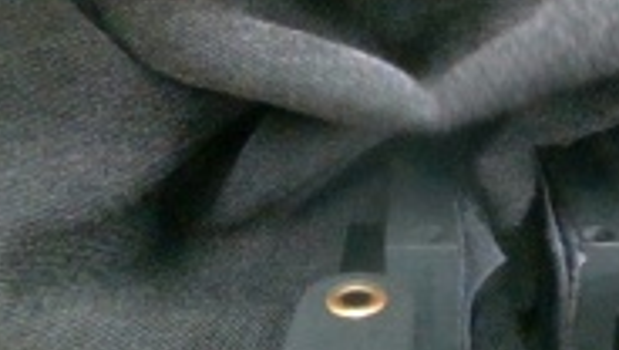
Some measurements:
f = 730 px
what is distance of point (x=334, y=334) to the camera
The camera is separated from point (x=334, y=334) by 0.068 meters.
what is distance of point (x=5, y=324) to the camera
The camera is separated from point (x=5, y=324) by 0.103 meters.
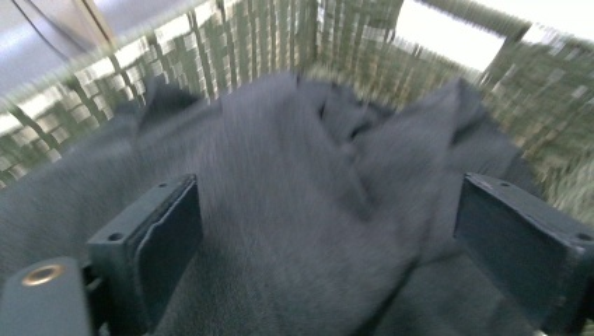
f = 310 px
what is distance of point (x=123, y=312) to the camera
The camera is separated from point (x=123, y=312) by 0.061 meters.
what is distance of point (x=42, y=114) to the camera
The camera is separated from point (x=42, y=114) by 0.167 meters.
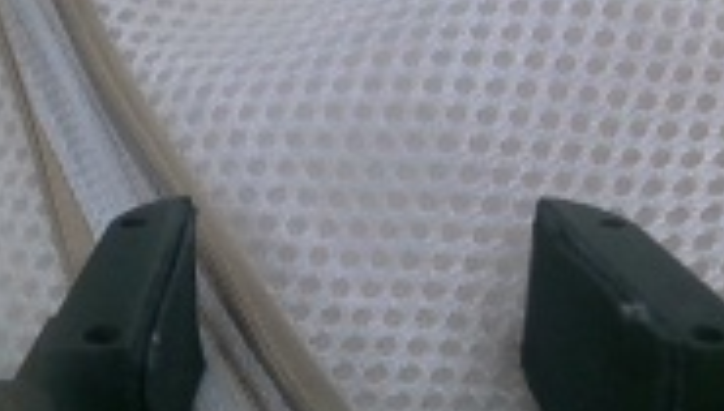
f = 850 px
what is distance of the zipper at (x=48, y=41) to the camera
The camera is separated from the zipper at (x=48, y=41) by 0.132 meters.
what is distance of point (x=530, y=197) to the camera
The camera is separated from point (x=530, y=197) by 0.116 meters.
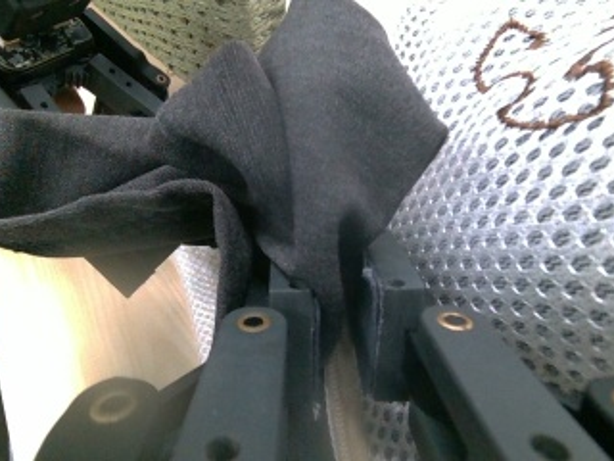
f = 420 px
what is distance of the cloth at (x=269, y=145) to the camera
The camera is separated from the cloth at (x=269, y=145) by 0.083 meters.
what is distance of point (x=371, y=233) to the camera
The camera is separated from point (x=371, y=233) by 0.090 meters.
